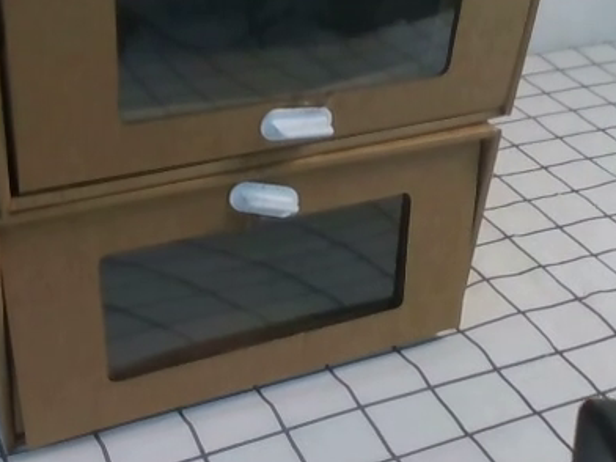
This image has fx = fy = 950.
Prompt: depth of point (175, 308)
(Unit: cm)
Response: About 48.2 cm from the camera.

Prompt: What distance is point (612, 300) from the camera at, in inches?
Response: I'd estimate 25.1 in.

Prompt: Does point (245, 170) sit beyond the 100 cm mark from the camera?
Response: No.

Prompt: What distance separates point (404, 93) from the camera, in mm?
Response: It's 480 mm away.

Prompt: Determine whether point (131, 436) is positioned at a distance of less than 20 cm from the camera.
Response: No.

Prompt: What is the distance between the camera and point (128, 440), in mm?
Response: The camera is 497 mm from point (128, 440).

